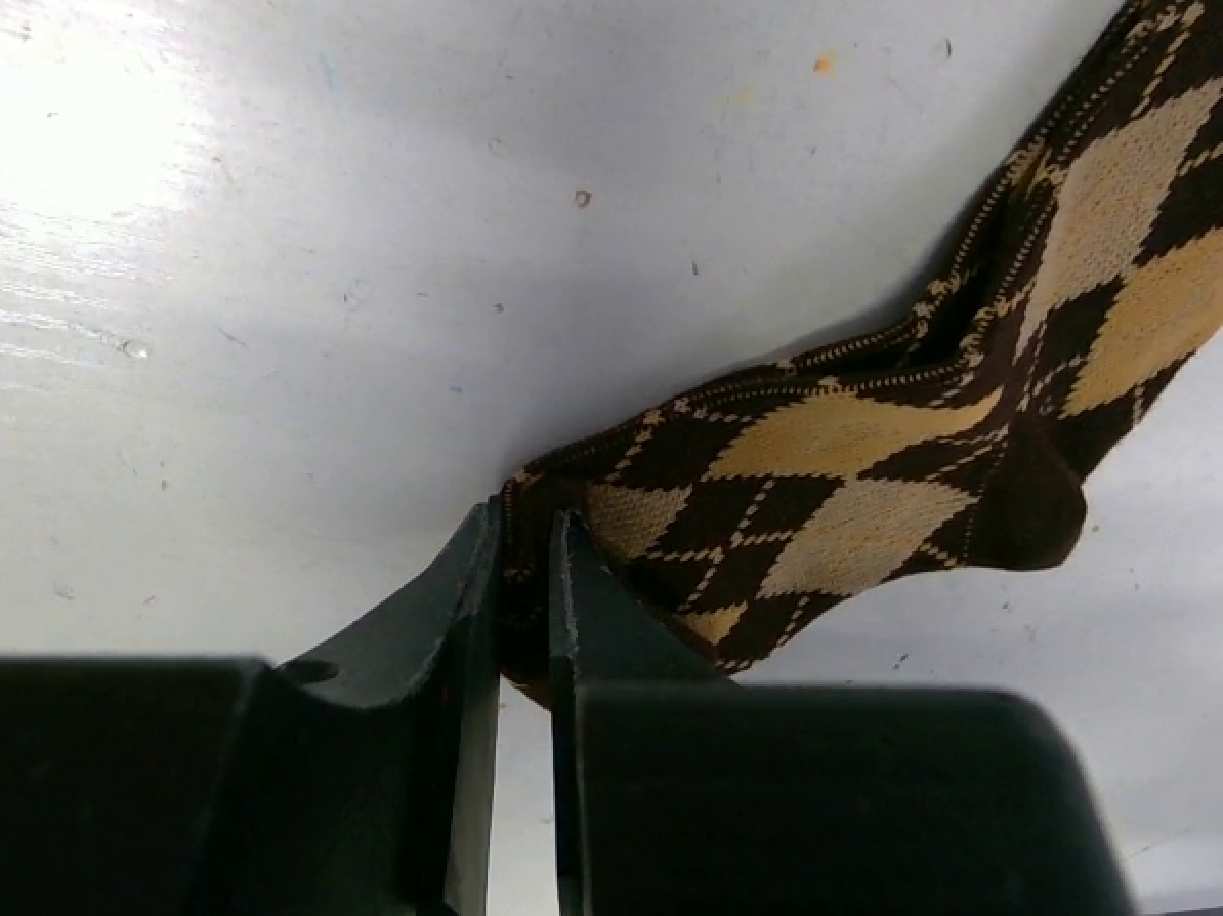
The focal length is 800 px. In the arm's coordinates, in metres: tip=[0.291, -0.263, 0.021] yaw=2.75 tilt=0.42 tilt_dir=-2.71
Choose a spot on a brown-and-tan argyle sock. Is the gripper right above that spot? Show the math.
Brown-and-tan argyle sock: pixel (933, 443)
Where the gripper would land: (520, 493)
Error right in the picture ~ 0.083 m
Error up in the picture ~ 0.006 m
Picture right, in the arm's axes = (cos(yaw), sin(yaw)) = (cos(2.75), sin(2.75)) = (-0.924, 0.382)
Picture up, in the arm's axes = (-sin(yaw), cos(yaw)) = (-0.382, -0.924)
Move = error right * picture right + error up * picture up = 0.083 * (-0.924, 0.382) + 0.006 * (-0.382, -0.924) = (-0.079, 0.026) m
Goal = tip + move = (0.291, -0.263) + (-0.079, 0.026) = (0.212, -0.237) m
Length of the move = sqrt((-0.079)**2 + 0.026**2) = 0.083 m
Lined up (within 0.02 m)? 0.083 >= 0.02, so no
